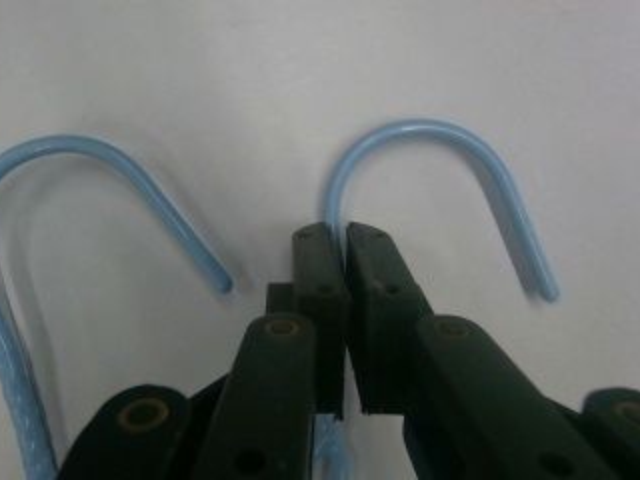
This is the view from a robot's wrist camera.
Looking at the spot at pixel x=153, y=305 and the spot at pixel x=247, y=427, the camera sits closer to the spot at pixel x=247, y=427.
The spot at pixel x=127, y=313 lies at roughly 11 cm from the camera.
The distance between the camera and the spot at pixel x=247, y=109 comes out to 11 cm.
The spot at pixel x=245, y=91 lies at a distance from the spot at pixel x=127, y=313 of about 6 cm.
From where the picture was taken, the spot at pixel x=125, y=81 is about 11 cm away.
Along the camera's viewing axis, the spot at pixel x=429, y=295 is 11 cm out.
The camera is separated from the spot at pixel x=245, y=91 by 11 cm.
